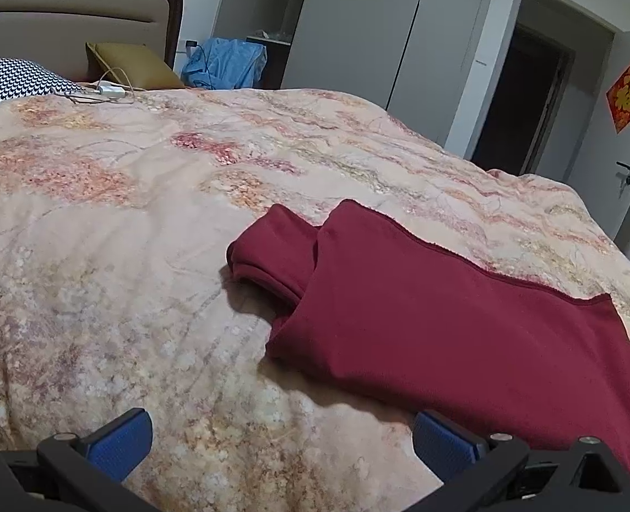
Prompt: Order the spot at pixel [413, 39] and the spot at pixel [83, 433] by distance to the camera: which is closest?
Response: spot at pixel [83, 433]

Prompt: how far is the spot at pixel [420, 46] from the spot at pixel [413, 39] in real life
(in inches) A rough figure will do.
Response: 3

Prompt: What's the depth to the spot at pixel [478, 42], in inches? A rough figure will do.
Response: 100

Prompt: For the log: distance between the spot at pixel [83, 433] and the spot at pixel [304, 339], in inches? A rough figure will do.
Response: 6

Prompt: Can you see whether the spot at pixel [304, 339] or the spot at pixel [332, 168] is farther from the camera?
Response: spot at pixel [332, 168]

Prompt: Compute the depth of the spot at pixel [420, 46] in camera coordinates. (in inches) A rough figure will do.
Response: 105

